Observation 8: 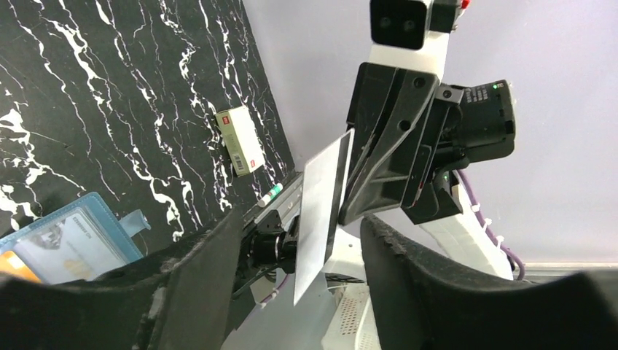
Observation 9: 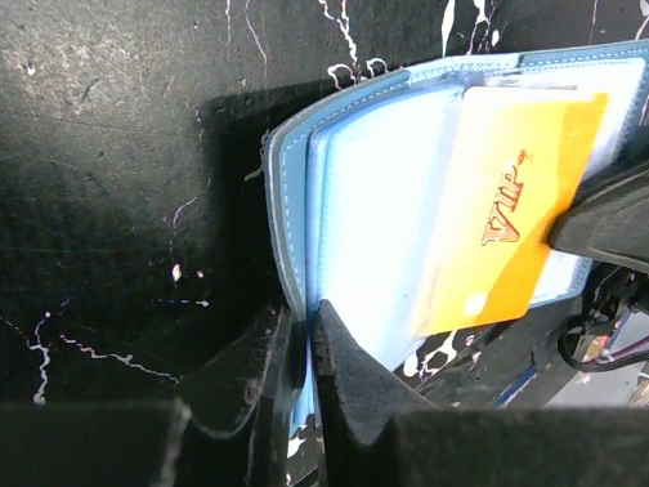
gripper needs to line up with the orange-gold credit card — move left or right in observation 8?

left

